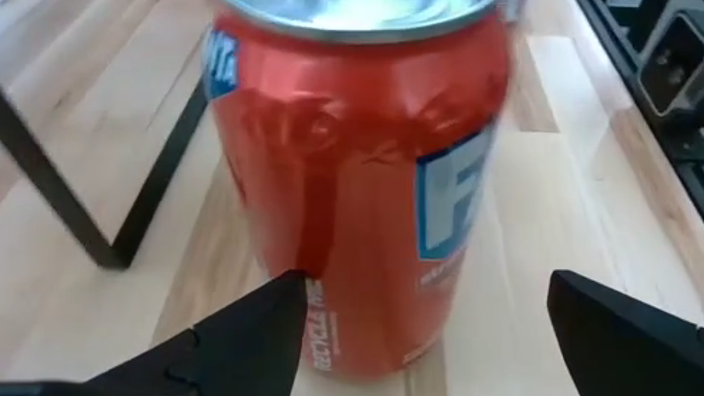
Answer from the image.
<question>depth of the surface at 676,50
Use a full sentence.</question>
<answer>The camera sees the surface at 676,50 at a depth of 0.233 m.</answer>
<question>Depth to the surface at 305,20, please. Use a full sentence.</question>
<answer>The range from the camera to the surface at 305,20 is 0.078 m.</answer>
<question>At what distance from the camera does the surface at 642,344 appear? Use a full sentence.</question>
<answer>The z-distance from the camera to the surface at 642,344 is 0.069 m.</answer>
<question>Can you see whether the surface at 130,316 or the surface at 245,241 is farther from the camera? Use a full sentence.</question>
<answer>Of the surface at 130,316 and the surface at 245,241, the more remote from the camera is the surface at 245,241.</answer>
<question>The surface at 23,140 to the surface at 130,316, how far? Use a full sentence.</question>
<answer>The Euclidean distance from the surface at 23,140 to the surface at 130,316 measures 0.068 m.</answer>
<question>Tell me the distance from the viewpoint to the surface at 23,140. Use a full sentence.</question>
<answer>The z-distance from the camera to the surface at 23,140 is 0.142 m.</answer>
